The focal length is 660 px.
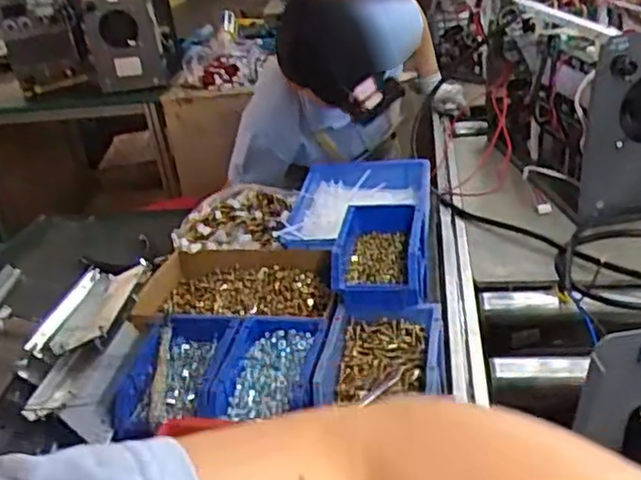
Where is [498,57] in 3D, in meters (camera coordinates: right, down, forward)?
(0.412, -0.423, 1.541)

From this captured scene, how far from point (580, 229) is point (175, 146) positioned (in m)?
1.462

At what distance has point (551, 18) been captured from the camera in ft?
3.667

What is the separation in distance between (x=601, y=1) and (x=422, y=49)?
0.520 meters

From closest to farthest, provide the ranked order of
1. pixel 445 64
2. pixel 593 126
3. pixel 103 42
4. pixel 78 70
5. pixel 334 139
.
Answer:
pixel 593 126
pixel 334 139
pixel 445 64
pixel 103 42
pixel 78 70

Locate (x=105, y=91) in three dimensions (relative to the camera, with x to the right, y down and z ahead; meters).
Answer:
(-0.710, -0.489, 2.192)

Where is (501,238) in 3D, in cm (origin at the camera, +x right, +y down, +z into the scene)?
(28.7, -0.2, 105.3)

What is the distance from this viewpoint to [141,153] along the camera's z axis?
2.458 metres

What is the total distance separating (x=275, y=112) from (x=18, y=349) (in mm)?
829

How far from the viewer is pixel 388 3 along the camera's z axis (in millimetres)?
1401

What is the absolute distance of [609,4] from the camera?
1.131 metres

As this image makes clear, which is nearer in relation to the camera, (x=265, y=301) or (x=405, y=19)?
(x=265, y=301)

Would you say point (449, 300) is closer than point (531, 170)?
Yes

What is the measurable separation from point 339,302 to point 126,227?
1.804 feet

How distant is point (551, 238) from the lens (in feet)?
3.400

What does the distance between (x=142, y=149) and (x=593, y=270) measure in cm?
186.7

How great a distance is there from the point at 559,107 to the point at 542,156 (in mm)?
136

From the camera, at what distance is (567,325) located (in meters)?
0.922

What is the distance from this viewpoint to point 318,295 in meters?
0.863

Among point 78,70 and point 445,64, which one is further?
point 78,70

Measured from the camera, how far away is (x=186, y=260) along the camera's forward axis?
0.965m

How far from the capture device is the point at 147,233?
3.770ft

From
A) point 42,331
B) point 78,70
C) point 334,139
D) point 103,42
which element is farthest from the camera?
point 78,70
